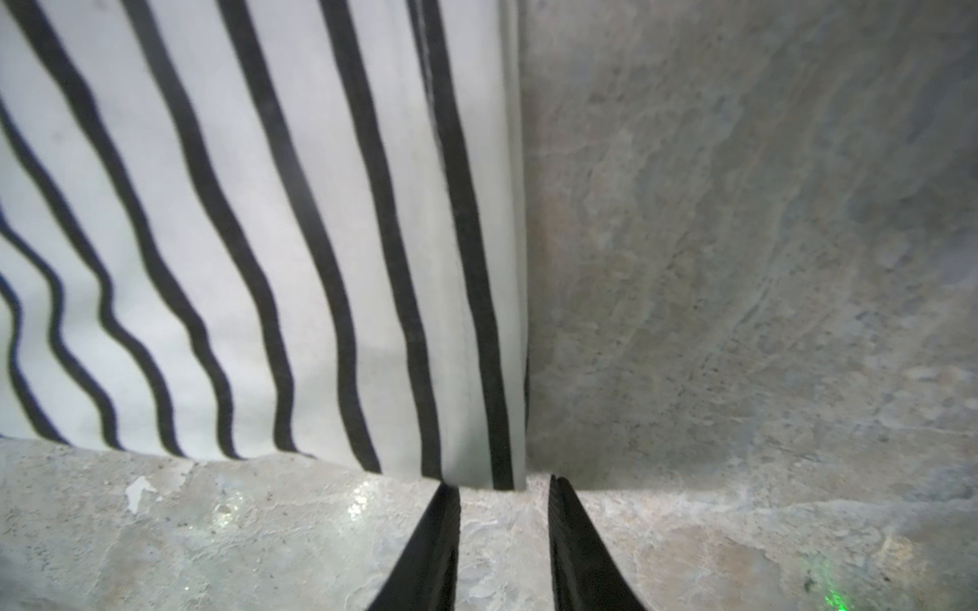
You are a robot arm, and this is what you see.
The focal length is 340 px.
Prompt: What distance lies between the striped cloth at pixel column 263, row 253 and the tips of the gripper?
[a] 4 cm
[b] 8 cm
Response: b

